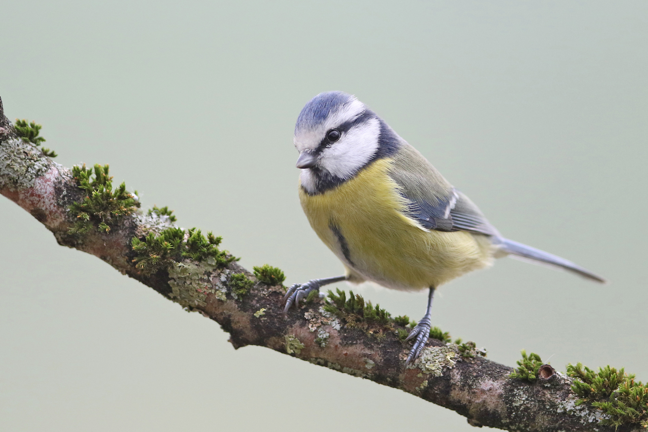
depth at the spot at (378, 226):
18.0 centimetres.
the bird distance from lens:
18.1 centimetres.
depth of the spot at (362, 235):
18.1 centimetres.
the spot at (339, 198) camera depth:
18.2 centimetres.
